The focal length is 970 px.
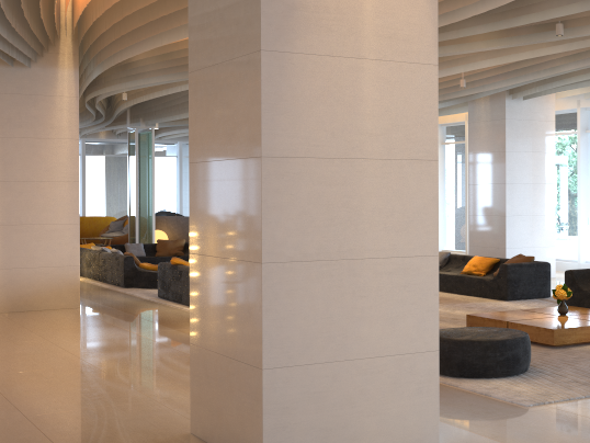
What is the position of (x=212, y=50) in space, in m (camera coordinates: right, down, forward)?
(-0.53, -1.12, 6.47)

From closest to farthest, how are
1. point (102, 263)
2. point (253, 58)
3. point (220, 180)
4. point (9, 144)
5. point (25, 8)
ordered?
point (253, 58) → point (220, 180) → point (25, 8) → point (9, 144) → point (102, 263)

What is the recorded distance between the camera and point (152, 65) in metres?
15.9

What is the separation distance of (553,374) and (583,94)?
40.8ft

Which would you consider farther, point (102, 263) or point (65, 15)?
point (102, 263)

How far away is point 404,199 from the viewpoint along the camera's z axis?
6.20m

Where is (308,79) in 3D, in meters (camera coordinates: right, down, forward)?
(0.08, -0.86, 5.90)

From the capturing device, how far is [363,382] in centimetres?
610

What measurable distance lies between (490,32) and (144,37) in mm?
4273

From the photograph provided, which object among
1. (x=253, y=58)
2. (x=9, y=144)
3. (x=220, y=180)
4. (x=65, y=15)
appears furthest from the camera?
(x=9, y=144)

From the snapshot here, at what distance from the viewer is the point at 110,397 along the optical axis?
8283 mm

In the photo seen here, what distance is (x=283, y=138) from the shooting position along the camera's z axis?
583 cm

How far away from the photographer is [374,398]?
6.14 meters

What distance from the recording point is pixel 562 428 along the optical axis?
22.0 feet

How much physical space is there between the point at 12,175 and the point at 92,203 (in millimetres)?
18103

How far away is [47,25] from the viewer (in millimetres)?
13538

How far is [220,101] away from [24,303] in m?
9.21

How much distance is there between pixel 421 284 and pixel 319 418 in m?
1.07

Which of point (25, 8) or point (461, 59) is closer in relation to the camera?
point (25, 8)

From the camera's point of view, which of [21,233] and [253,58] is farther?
[21,233]

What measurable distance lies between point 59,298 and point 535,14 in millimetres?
8344

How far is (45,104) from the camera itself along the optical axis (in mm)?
14755

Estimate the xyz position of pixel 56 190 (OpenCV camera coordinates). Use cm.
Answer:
(-345, -46, 1485)
